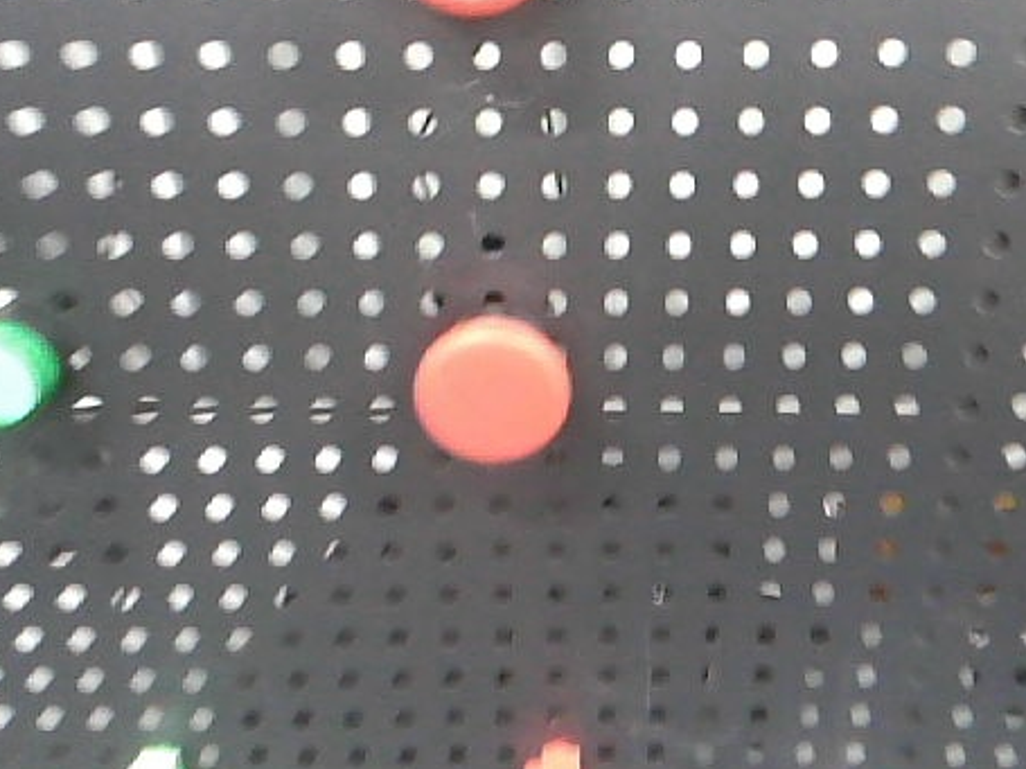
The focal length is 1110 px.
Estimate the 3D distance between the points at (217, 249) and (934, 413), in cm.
19.6
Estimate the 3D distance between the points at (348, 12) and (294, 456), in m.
0.121
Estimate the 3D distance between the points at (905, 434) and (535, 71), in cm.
14.2
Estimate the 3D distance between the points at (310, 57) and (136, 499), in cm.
13.8
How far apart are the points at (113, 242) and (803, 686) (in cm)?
24.1
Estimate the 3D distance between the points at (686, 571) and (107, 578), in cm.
17.1
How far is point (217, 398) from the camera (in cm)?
30.0
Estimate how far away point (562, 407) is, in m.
0.276
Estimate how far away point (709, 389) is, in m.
0.299
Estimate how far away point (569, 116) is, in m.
0.268
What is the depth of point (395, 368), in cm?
29.8
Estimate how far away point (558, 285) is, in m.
0.286
